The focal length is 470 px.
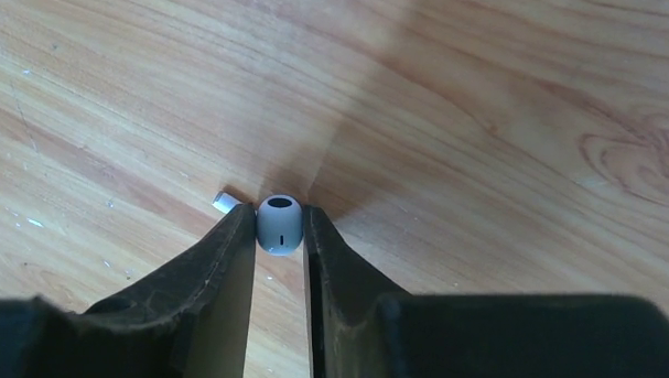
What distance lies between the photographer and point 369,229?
14.9 centimetres

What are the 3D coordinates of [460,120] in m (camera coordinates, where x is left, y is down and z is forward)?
(-0.031, -0.017, 0.118)

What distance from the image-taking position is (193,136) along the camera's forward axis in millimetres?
146

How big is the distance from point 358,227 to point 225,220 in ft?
0.143

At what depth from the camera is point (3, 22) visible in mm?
140

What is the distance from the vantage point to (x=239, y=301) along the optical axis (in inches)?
4.18

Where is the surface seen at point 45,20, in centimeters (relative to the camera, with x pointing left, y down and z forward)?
(8.8, -5.2, 13.5)

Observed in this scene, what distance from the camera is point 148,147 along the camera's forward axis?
0.155 meters

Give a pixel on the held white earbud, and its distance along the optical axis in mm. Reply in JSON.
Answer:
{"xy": [279, 223], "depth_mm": 144}

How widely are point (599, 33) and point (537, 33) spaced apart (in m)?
0.011

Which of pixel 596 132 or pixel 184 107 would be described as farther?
pixel 184 107

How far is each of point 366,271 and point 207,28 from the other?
0.077 metres

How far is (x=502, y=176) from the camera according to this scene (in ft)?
0.408

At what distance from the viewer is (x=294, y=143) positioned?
13.6 centimetres

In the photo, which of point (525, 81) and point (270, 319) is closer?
point (525, 81)

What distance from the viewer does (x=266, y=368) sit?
0.715 feet

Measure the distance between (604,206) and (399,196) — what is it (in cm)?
5.0

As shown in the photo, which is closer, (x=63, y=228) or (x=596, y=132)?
(x=596, y=132)
